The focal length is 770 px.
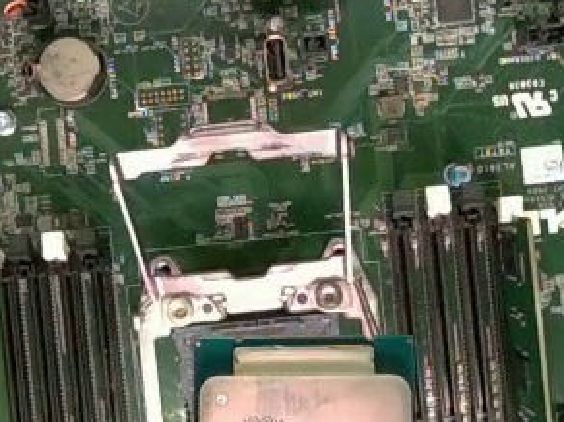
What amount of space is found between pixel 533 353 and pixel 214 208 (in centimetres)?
10.4

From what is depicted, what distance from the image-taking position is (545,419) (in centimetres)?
21.4

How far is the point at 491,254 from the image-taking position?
23.8cm

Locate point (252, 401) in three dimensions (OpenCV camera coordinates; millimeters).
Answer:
(-6, 37, 150)

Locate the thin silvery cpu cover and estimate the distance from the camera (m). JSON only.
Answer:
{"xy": [233, 150], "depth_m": 0.243}

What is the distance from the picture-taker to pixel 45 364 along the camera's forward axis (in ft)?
0.794

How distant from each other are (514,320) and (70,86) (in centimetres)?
15.3

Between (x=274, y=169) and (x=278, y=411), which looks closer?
(x=278, y=411)

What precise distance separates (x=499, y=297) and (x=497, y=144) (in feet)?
0.156

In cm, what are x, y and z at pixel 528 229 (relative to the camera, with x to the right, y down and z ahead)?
(6.7, 0.5, 21.2)

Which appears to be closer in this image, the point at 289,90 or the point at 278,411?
the point at 278,411

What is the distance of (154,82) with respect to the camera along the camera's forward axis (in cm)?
24.2

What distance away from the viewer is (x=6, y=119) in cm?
24.1

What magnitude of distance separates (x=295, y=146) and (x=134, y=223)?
0.186ft

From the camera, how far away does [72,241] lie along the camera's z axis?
9.18 inches

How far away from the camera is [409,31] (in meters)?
0.241

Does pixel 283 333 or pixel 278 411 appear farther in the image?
pixel 283 333

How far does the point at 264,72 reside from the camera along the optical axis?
0.242 m
